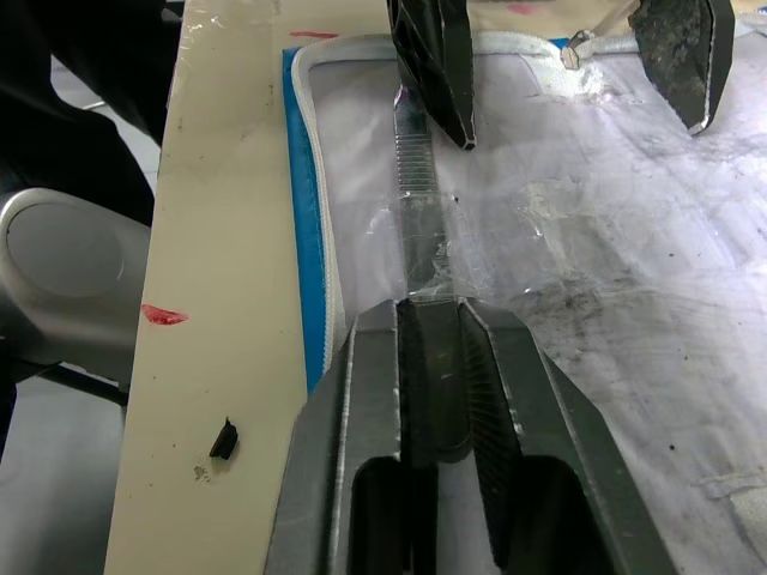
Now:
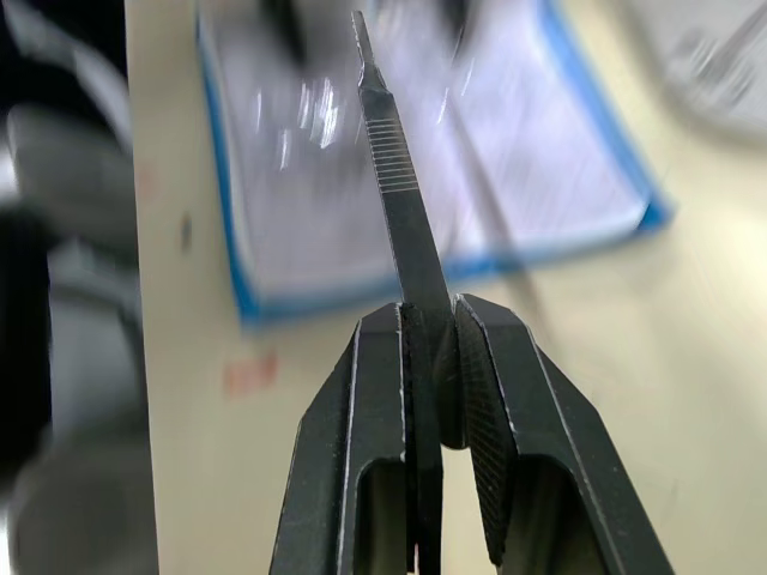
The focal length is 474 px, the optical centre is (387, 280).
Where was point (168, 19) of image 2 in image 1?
[252, 47]
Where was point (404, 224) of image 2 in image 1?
moved
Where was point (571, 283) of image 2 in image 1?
out of view
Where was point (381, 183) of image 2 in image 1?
moved
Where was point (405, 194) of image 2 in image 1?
moved
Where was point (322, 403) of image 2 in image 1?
on the gripper
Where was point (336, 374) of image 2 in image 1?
on the gripper
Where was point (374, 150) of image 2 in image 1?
moved
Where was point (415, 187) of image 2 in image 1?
moved
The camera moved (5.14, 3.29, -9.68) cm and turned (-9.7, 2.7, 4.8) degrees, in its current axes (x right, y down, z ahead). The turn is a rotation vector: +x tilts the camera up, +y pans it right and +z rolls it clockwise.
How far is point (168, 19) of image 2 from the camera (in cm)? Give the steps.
Same point in image 1: (252, 47)
Lens distortion: small
Corrected for the turn = (252, 47) rotated by (9.7, -2.7, -4.8) degrees = (186, -53)
Shift in y = -53 − 19 = -72 px
Pixels from centre = -53 − 280 = -333 px
Depth = (focal length × move down − pixels from centre × move ahead) / shift = (474 × 3.29 − (-333) × (-9.68)) / (-72) = (1559.46 − 3223.44) / (-72) = -1663.98 / (-72) = 23.1 cm
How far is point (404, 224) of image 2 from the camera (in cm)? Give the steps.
Same point in image 1: it moved, so can't triangulate
Depth ≈ 10.7 cm
